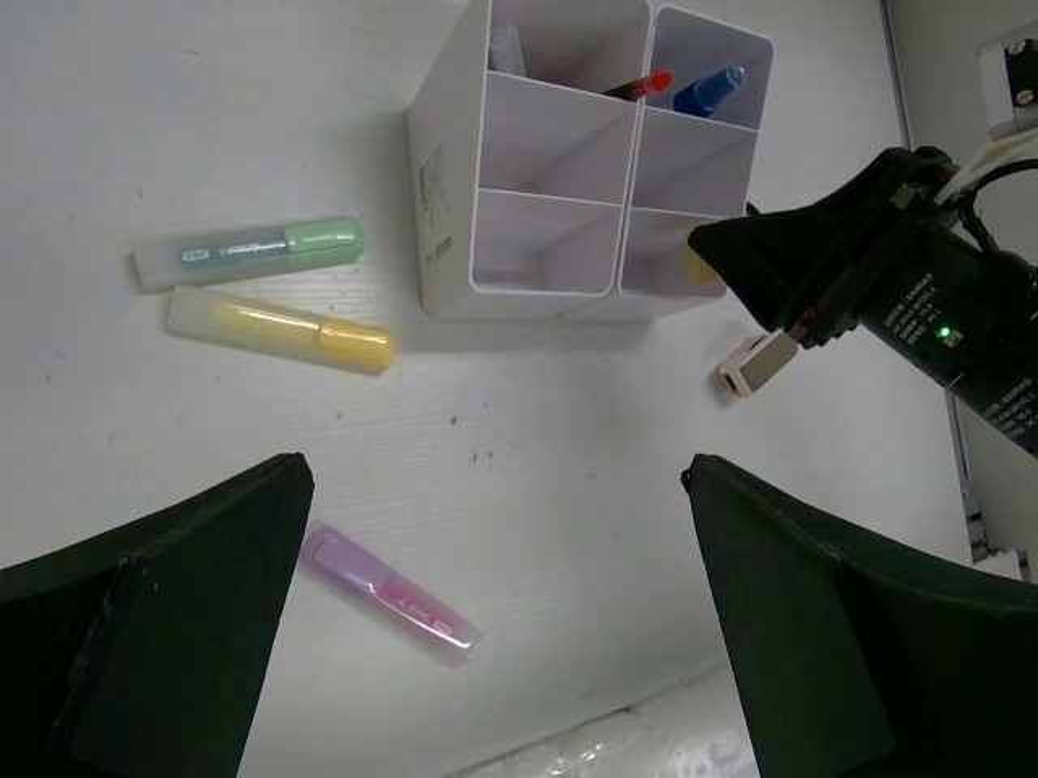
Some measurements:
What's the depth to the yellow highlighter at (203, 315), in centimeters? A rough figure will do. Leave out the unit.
33
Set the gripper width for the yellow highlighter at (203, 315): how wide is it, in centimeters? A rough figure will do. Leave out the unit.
3
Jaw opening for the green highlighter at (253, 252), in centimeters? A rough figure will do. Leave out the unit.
3
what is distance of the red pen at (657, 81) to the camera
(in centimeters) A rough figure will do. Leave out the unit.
32
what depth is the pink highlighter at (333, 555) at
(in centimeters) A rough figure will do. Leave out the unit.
34
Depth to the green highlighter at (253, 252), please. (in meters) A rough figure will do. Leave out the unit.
0.34
